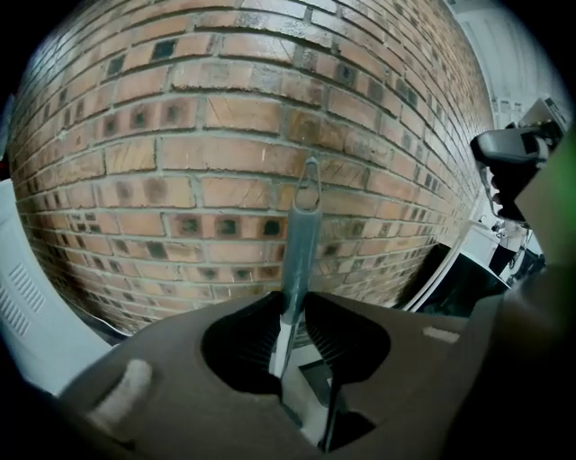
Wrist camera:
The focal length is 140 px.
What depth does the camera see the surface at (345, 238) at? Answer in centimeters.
~31.0 cm
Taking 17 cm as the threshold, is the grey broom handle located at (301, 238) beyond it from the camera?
no
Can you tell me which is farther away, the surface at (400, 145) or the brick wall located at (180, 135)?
the surface at (400, 145)
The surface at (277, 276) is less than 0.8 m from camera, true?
yes
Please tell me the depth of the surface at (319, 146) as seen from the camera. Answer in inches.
~7.9 in
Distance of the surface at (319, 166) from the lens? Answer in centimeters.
~21.7 cm
